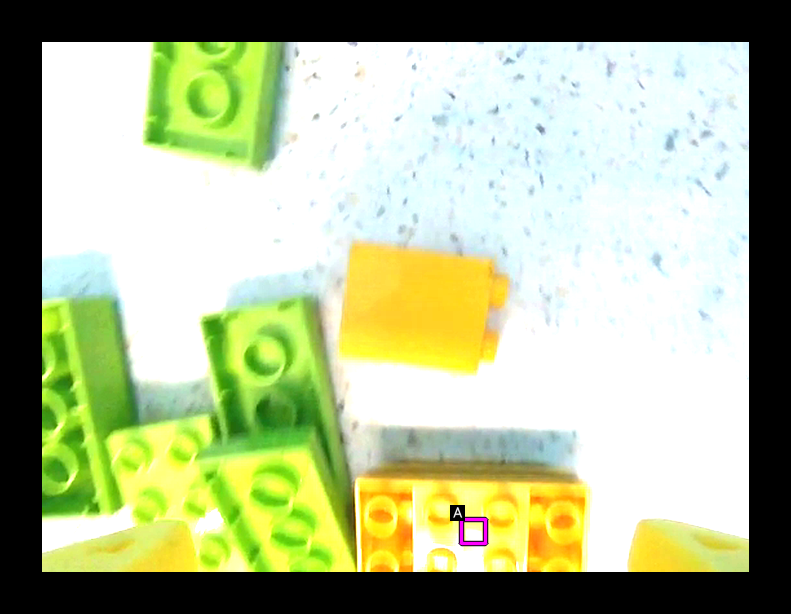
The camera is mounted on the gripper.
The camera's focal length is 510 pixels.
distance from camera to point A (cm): 14
